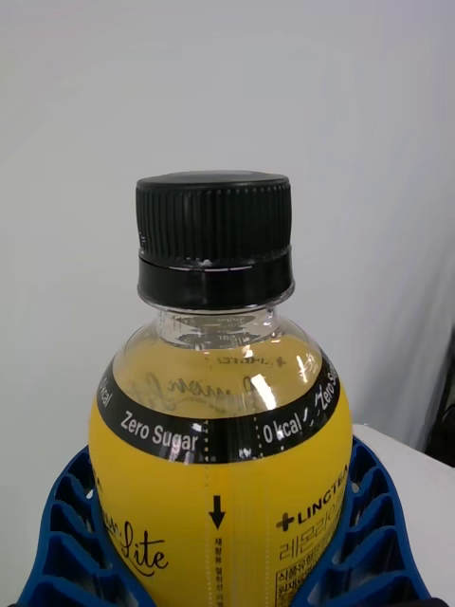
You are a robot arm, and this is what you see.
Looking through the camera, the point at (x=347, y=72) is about 51 cm away.
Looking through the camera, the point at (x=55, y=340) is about 31 cm away.
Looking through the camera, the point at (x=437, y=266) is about 102 cm away.
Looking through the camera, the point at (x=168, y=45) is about 33 cm away.
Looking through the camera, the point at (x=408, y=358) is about 108 cm away.
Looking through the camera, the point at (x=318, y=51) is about 46 cm away.
